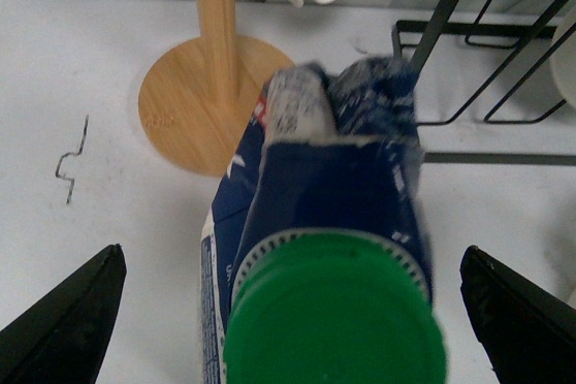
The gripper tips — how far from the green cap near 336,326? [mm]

Estimated at 50mm.

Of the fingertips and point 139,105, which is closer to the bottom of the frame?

The fingertips are closer to the bottom edge than point 139,105.

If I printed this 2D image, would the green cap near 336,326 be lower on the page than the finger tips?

Yes.

